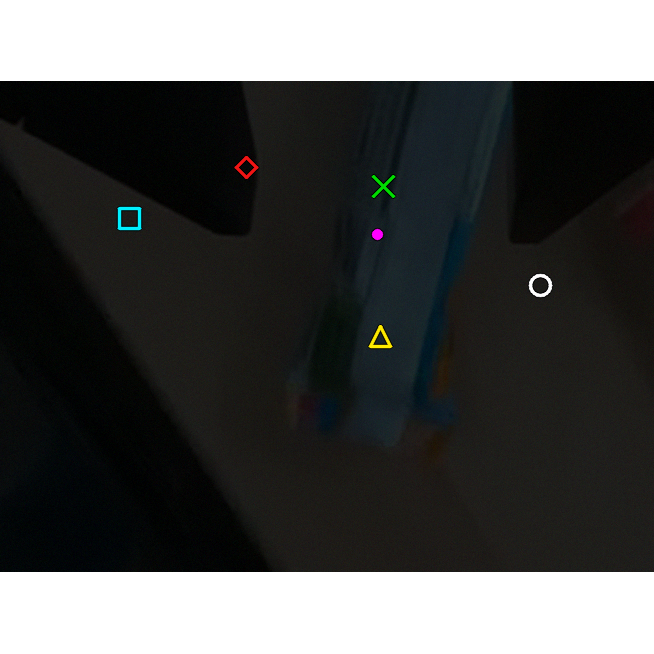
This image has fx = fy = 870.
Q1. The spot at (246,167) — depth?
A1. 10.7 centimetres.

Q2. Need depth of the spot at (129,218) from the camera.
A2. About 22.8 centimetres.

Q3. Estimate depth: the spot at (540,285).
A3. The spot at (540,285) sits about 20.2 centimetres away.

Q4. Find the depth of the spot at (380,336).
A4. I'd say 19.3 centimetres.

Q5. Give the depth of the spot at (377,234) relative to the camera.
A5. Around 19.1 centimetres.

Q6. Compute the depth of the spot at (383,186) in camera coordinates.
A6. Approximately 19.1 centimetres.

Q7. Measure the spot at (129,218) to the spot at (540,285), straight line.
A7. The distance is about 10.5 centimetres.

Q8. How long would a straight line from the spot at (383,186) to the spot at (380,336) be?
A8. Straight line: 3.3 centimetres.

